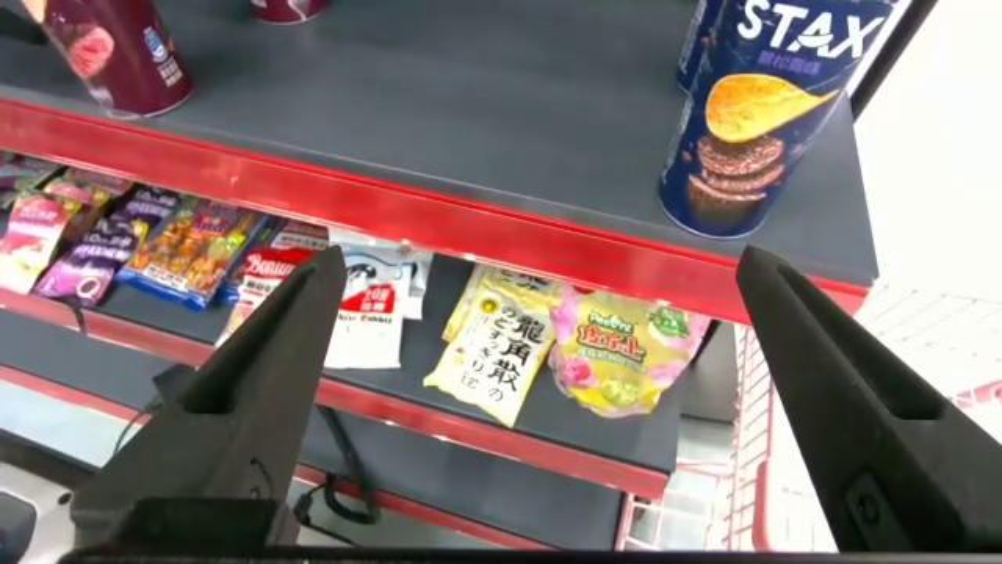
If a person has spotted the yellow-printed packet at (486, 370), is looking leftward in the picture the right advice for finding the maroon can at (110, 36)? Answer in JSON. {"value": "yes"}
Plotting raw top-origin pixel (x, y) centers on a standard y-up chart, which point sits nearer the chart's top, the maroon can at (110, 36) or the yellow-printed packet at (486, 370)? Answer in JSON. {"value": "the yellow-printed packet"}
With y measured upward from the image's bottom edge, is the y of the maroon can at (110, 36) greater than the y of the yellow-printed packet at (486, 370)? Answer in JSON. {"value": "yes"}
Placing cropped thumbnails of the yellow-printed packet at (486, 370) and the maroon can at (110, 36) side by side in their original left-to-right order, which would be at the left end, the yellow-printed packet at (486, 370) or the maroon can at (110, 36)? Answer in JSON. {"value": "the maroon can"}
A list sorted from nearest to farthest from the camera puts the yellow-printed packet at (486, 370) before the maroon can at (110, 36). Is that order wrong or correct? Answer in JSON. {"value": "wrong"}
